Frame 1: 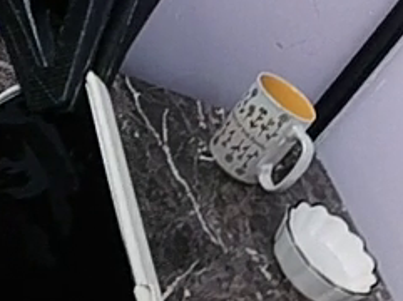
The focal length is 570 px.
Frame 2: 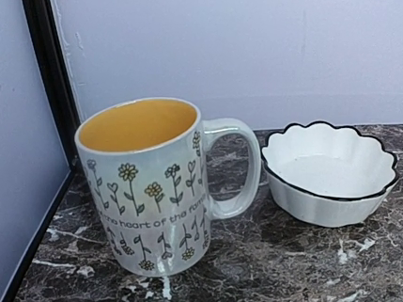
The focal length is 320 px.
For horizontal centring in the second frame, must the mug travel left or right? right
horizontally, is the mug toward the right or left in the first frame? right
